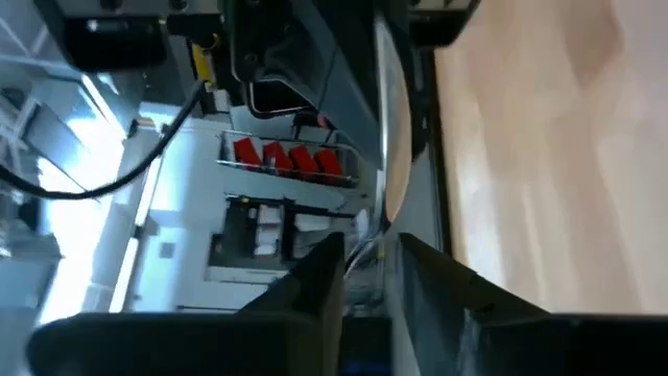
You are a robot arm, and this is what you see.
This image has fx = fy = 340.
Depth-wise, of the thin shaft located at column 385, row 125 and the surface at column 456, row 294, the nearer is the surface at column 456, row 294.
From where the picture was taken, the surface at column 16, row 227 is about 3.03 meters away.
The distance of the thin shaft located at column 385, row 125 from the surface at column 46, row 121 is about 3.99 meters.
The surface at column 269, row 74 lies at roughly 0.14 meters from the camera.
